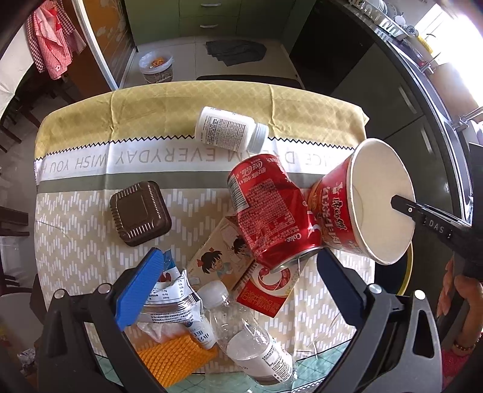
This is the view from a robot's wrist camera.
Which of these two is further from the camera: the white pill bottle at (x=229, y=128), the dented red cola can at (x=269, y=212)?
white pill bottle
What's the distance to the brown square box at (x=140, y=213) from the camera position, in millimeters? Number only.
184
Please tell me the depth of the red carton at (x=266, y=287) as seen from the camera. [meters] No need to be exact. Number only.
0.18
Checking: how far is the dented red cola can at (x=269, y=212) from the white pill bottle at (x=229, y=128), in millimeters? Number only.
106
